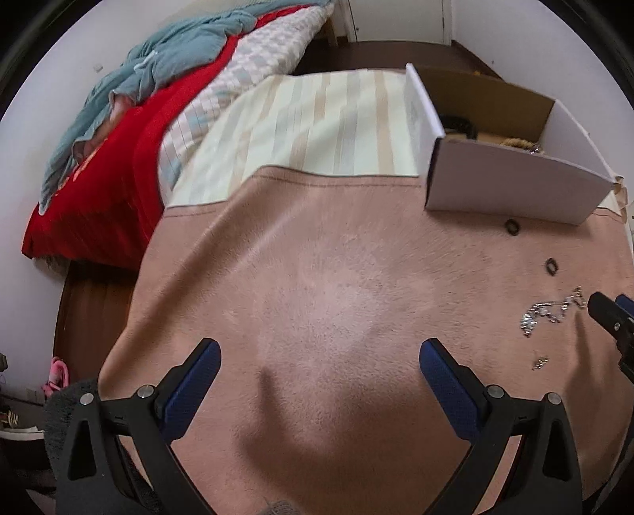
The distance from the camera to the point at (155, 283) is 0.196 m.
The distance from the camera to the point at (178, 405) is 0.065 m.
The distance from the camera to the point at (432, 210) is 0.166 m.
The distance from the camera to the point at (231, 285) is 0.175 m.
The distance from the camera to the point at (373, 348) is 0.140 m.
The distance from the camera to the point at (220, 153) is 0.242 m.
